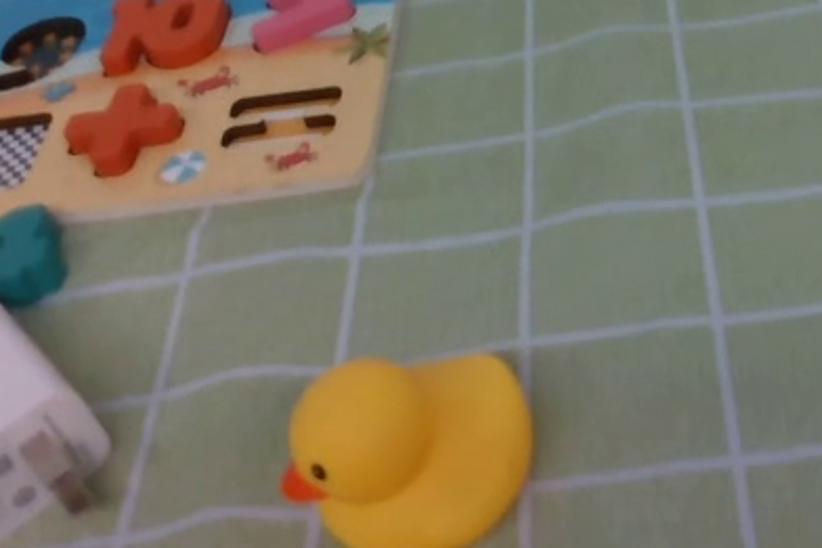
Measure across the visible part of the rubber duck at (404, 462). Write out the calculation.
Actual span ≈ 5.3 cm
Edge pixels: (287, 467), (530, 458)
Span in the image = √((530 - 287)² + (467 - 458)²) = 243 px
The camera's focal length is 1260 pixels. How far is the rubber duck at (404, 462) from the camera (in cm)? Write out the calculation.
Depth = focal length × actual span / span in the image = 1260 × 5.3 / 243 = 27.5 cm
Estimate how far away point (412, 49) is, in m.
0.416
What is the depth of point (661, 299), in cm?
32.1
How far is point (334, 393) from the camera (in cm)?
27.0
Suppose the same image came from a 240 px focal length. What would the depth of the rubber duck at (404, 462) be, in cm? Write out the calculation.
Depth = focal length × actual span / span in the image = 240 × 5.3 / 243 = 5.2 cm
